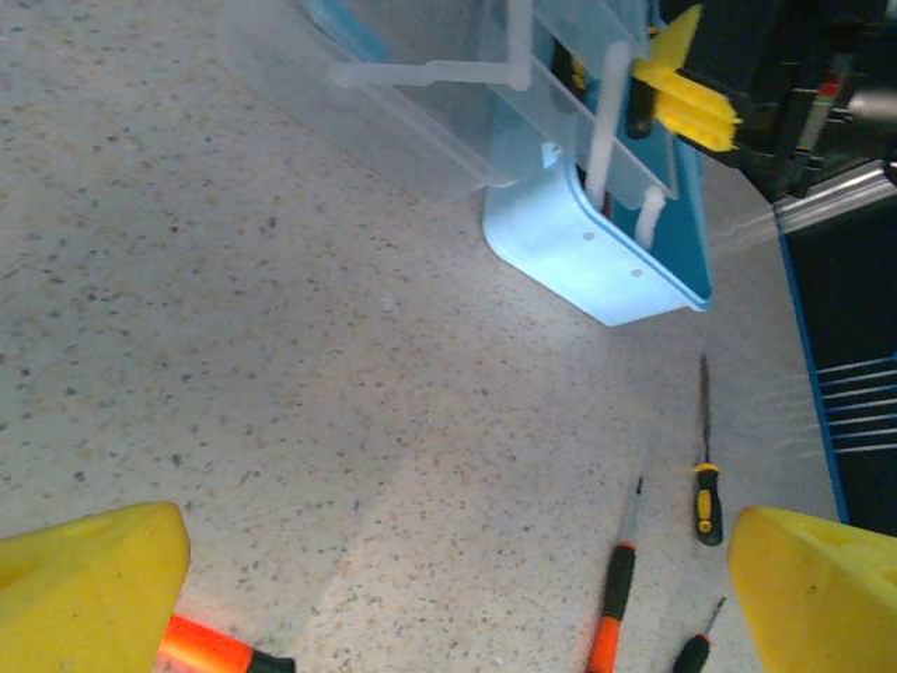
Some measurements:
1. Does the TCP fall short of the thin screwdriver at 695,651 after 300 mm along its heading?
no
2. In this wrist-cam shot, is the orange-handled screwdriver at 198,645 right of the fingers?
no
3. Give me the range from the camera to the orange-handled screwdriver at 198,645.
163 mm
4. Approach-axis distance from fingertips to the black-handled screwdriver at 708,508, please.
232 mm
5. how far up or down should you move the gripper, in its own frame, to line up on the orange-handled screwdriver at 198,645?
85 mm down
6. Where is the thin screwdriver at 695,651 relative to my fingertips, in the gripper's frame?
153 mm right, then 261 mm down, then 149 mm forward
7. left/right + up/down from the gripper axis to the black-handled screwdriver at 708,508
185 mm right, then 220 mm down
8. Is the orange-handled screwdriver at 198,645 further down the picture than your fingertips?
yes
